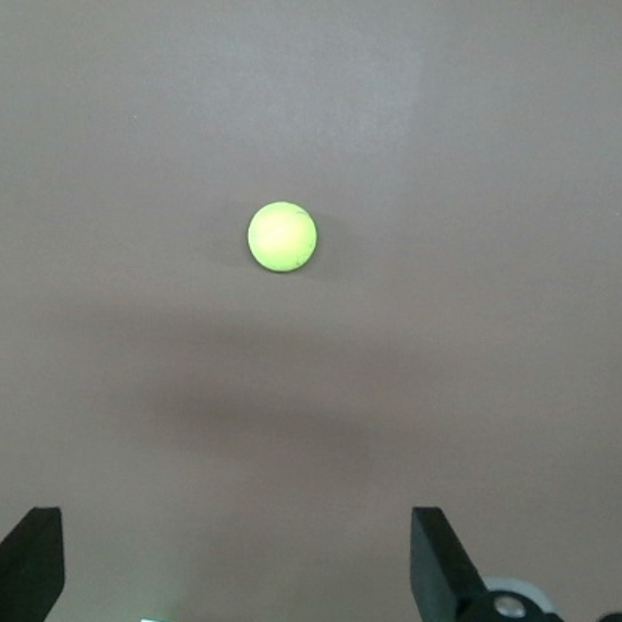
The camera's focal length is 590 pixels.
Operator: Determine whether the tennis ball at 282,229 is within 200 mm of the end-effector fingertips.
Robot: no
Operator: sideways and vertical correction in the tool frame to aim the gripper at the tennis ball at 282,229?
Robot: 16 mm right / 87 mm up
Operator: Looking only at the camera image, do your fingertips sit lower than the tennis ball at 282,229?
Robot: yes
